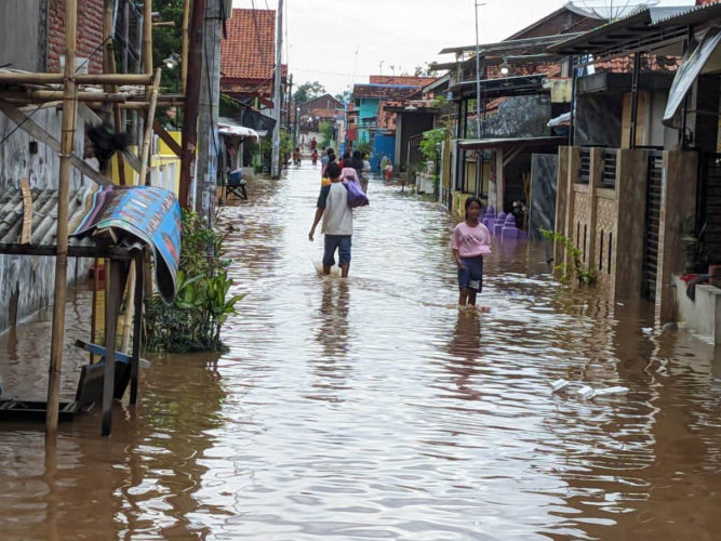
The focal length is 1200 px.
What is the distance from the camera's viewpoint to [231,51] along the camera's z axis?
184ft

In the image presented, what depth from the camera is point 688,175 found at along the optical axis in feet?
47.2

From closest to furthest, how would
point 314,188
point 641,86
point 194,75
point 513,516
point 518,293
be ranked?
point 513,516 < point 194,75 < point 518,293 < point 641,86 < point 314,188

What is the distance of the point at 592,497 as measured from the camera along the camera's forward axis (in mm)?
6958

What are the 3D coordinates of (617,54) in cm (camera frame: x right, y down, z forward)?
(384, -322, 1786)

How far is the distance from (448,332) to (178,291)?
335cm

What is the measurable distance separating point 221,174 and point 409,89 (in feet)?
144

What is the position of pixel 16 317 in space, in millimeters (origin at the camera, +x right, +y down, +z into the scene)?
(-3568, 488, 12420)

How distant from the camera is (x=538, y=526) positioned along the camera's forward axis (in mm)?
6372

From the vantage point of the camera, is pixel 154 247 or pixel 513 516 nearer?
pixel 513 516

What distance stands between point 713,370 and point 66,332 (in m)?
6.33

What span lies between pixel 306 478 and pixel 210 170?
803 cm

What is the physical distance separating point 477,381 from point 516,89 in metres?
19.9

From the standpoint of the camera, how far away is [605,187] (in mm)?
17955

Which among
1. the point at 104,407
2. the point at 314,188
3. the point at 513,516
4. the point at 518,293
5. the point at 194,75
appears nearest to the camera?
the point at 513,516

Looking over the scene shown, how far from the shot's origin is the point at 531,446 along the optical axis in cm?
813

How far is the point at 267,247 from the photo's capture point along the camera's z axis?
2242cm

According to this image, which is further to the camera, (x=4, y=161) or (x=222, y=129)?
(x=222, y=129)

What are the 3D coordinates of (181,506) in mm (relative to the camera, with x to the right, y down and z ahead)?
(-976, 1285, 6511)

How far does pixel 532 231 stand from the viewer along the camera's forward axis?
87.7 feet

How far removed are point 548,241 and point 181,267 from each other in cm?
1364

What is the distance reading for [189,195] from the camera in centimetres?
1323

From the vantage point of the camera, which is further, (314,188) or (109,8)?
(314,188)
